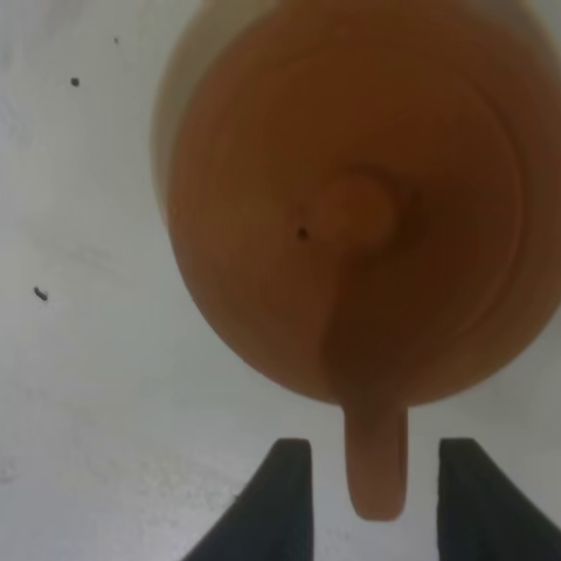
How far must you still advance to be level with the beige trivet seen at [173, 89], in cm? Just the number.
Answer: 8.1
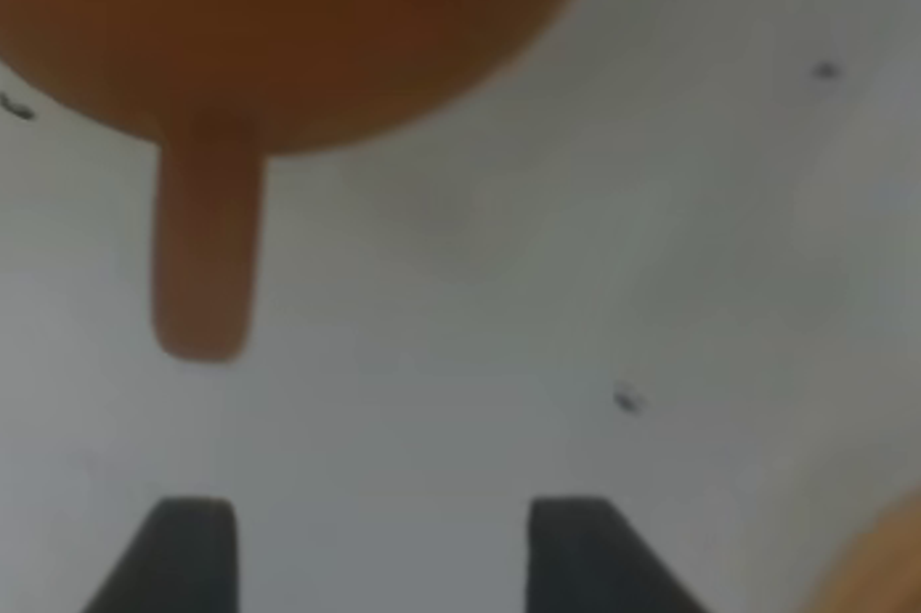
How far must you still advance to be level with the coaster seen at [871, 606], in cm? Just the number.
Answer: 9.9
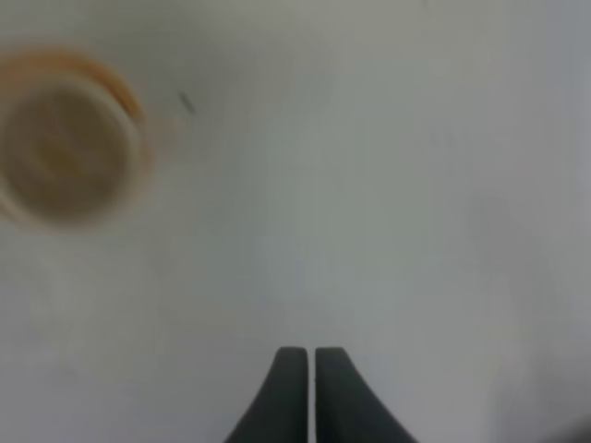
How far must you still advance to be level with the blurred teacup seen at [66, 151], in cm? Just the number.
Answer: 13.4
